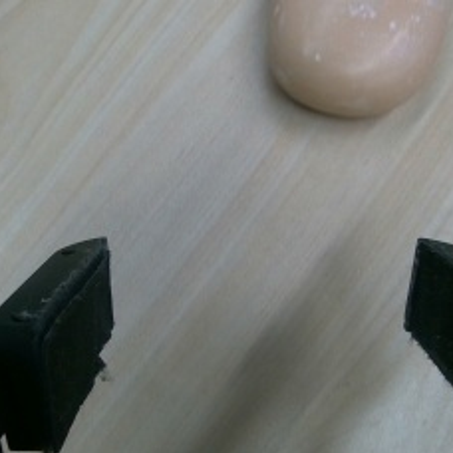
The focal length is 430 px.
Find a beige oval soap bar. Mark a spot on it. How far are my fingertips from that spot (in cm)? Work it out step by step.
Where the fingertips would meet: pixel (261, 263), depth ≈ 11.2 cm
Beige oval soap bar: pixel (352, 46), depth ≈ 12.9 cm
Forward = object depth - fingertip depth = 12.9 - 11.2 = 1.7 cm
Right of the fingertips ≈ 2.9 cm
Down from the fingertips ≈ -6.4 cm
Total distance = √(forward² + right² + down²) = √(1.7² + 2.9² + (-6.4)²) = 7.2 cm
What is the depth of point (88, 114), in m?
0.156
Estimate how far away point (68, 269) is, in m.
0.082
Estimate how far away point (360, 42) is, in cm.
12.9
